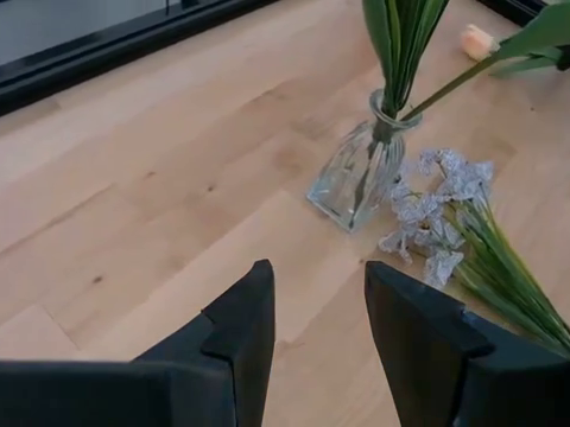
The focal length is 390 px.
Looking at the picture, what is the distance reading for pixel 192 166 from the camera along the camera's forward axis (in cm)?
32.4

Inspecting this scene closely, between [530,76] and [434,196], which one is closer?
[434,196]

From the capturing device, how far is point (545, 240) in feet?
1.142

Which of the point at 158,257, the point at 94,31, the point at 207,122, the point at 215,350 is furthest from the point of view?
the point at 94,31

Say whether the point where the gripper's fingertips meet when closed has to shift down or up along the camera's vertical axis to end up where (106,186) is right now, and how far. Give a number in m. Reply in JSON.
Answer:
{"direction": "up", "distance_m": 0.041}

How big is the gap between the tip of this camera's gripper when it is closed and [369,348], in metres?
0.182

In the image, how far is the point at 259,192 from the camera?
1.056ft

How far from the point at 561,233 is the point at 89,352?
40.2 cm

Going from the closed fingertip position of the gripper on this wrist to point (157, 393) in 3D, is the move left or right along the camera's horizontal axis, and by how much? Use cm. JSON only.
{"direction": "left", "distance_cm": 2.1}

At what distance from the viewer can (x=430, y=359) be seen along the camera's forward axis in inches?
2.65

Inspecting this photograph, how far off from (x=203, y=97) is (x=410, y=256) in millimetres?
239

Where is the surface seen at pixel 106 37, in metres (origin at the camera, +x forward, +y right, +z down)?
(0.375, -0.175, -0.173)

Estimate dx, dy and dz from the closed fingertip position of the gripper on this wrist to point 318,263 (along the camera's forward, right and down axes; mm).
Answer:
(187, 17, 19)

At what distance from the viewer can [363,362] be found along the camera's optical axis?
26.2 cm

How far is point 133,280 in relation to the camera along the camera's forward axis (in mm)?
264

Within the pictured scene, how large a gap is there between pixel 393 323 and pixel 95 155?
300 mm

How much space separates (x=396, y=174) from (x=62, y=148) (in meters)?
0.269

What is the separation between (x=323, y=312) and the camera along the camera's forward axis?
0.905ft

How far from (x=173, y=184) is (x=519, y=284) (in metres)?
0.284

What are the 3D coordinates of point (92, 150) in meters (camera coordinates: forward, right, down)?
(0.315, -0.159, -0.052)

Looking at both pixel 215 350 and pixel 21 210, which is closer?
pixel 215 350

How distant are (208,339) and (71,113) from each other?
33.7 centimetres

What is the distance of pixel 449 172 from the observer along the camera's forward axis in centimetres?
31.3

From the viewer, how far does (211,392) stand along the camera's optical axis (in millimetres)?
50

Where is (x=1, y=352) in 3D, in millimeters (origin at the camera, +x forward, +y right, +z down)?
(226, -170, 84)

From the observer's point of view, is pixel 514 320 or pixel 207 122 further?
pixel 207 122

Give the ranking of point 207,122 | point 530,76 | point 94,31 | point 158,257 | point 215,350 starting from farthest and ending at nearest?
point 94,31, point 530,76, point 207,122, point 158,257, point 215,350
